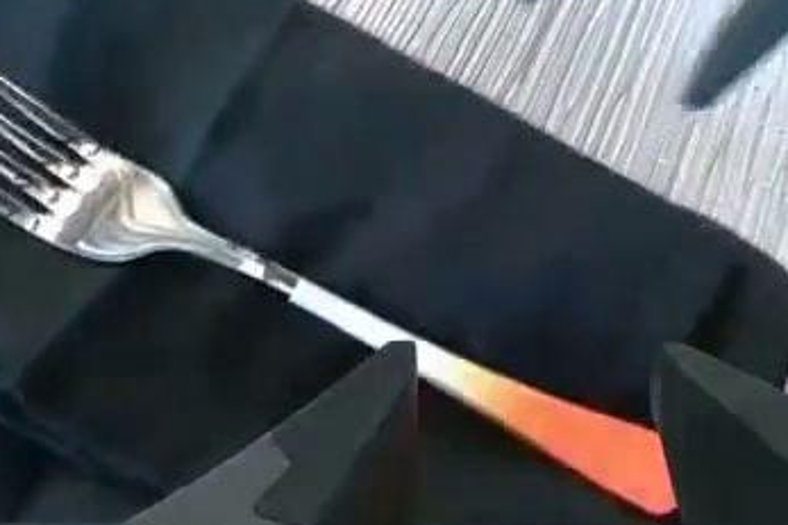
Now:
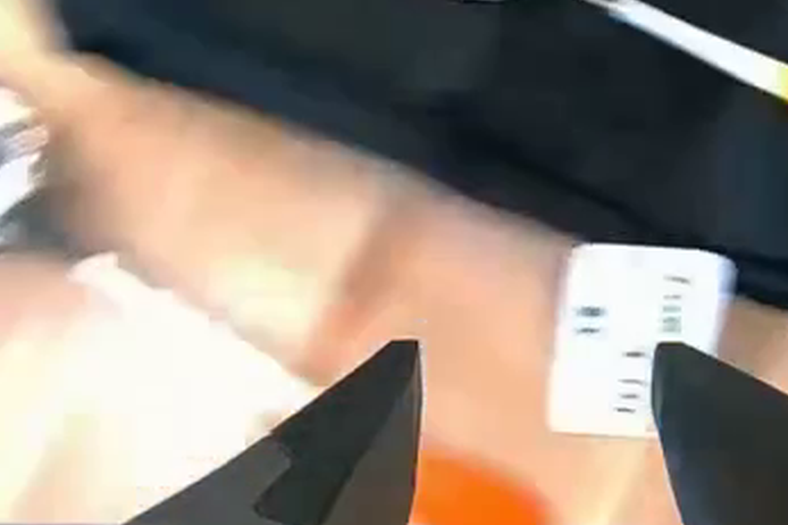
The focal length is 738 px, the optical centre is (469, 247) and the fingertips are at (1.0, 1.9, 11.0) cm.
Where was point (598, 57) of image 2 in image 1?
[241, 343]
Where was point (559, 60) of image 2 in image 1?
[188, 344]
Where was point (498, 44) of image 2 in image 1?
[106, 317]
